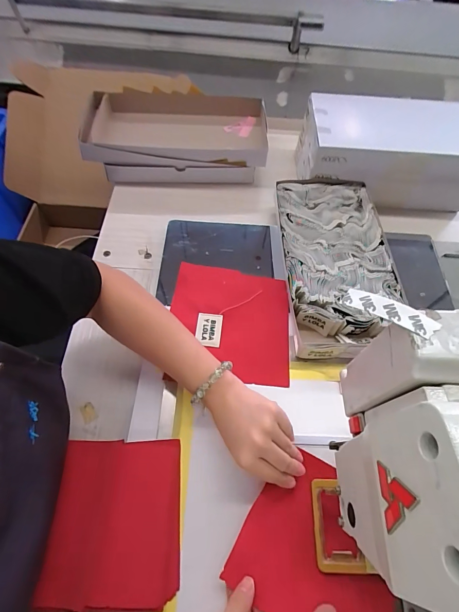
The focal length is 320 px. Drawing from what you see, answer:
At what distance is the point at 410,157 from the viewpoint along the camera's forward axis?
0.53 m

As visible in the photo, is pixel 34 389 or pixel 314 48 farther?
pixel 314 48

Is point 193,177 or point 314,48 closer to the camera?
point 193,177

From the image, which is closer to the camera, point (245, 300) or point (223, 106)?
point (245, 300)

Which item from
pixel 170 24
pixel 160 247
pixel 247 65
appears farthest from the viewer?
pixel 247 65

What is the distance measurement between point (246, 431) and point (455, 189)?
570 millimetres

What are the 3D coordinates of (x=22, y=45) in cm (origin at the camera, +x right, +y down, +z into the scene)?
(-55.3, -69.9, 86.8)

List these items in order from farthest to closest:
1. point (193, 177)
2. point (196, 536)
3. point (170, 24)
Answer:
point (170, 24) > point (193, 177) > point (196, 536)

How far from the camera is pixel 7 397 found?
0.27m

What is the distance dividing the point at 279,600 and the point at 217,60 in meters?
1.15

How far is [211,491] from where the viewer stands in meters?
0.37

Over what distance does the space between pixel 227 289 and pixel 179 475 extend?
254mm

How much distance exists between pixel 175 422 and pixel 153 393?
4.7cm

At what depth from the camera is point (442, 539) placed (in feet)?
0.52

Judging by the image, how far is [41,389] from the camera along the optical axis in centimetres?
31.5

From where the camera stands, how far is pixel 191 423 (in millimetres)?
401

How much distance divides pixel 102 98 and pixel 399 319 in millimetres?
662

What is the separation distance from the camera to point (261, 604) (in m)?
0.30

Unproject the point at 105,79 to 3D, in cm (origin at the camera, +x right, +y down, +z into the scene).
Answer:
(-28.7, -52.5, 75.2)

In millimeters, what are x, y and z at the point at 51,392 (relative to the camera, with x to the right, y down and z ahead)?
(-180, 87, 328)

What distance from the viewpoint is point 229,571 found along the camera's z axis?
0.31 meters

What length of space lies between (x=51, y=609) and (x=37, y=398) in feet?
0.70

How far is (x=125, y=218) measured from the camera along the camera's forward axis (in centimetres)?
57.5
